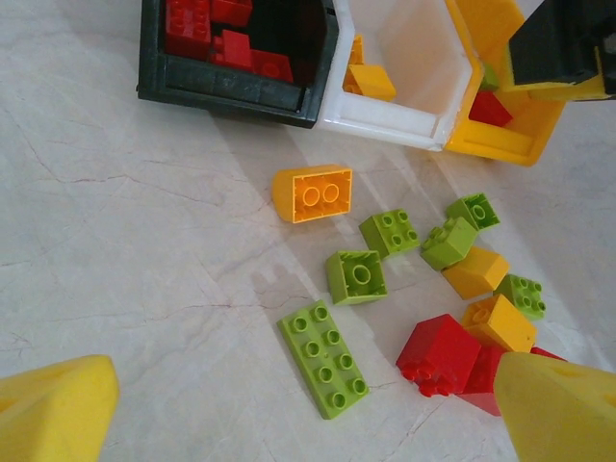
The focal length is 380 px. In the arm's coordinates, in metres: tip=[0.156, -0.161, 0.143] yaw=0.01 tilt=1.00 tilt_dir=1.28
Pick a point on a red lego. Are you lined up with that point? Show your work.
Red lego: at (437, 358)
Going straight down, the gripper lands at: (201, 404)
Error right in the picture ≈ 0.133 m
Error up in the picture ≈ 0.027 m
Picture right, in the arm's axes = (cos(yaw), sin(yaw)) = (cos(0.01), sin(0.01)) = (1.000, 0.010)
Picture up, in the arm's axes = (-sin(yaw), cos(yaw)) = (-0.010, 1.000)
Move = error right * picture right + error up * picture up = 0.133 * (1.000, 0.010) + 0.027 * (-0.010, 1.000) = (0.133, 0.028) m
Target = tip + move = (0.156, -0.161) + (0.133, 0.028) = (0.289, -0.133) m
Distance to move = sqrt(0.133^2 + 0.028^2) = 0.136 m
Lined up (within 0.02 m)? 0.136 >= 0.02, so no
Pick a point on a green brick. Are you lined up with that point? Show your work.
Green brick: at (323, 360)
Going straight down, the gripper lands at: (201, 404)
Error right in the picture ≈ 0.067 m
Error up in the picture ≈ 0.025 m
Picture right, in the arm's axes = (cos(yaw), sin(yaw)) = (cos(0.01), sin(0.01)) = (1.000, 0.010)
Picture up, in the arm's axes = (-sin(yaw), cos(yaw)) = (-0.010, 1.000)
Move = error right * picture right + error up * picture up = 0.067 * (1.000, 0.010) + 0.025 * (-0.010, 1.000) = (0.067, 0.026) m
Target = tip + move = (0.156, -0.161) + (0.067, 0.026) = (0.223, -0.135) m
Distance to move = sqrt(0.067^2 + 0.026^2) = 0.072 m
Lined up (within 0.02 m)? 0.072 >= 0.02, so no
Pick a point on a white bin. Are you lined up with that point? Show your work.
White bin: at (411, 38)
Going straight down, the gripper lands at: (201, 404)
Error right in the picture ≈ 0.140 m
Error up in the picture ≈ 0.299 m
Picture right, in the arm's axes = (cos(yaw), sin(yaw)) = (cos(0.01), sin(0.01)) = (1.000, 0.010)
Picture up, in the arm's axes = (-sin(yaw), cos(yaw)) = (-0.010, 1.000)
Move = error right * picture right + error up * picture up = 0.140 * (1.000, 0.010) + 0.299 * (-0.010, 1.000) = (0.137, 0.300) m
Target = tip + move = (0.156, -0.161) + (0.137, 0.300) = (0.293, 0.139) m
Distance to move = sqrt(0.137^2 + 0.300^2) = 0.330 m
Lined up (within 0.02 m)? 0.330 >= 0.02, so no
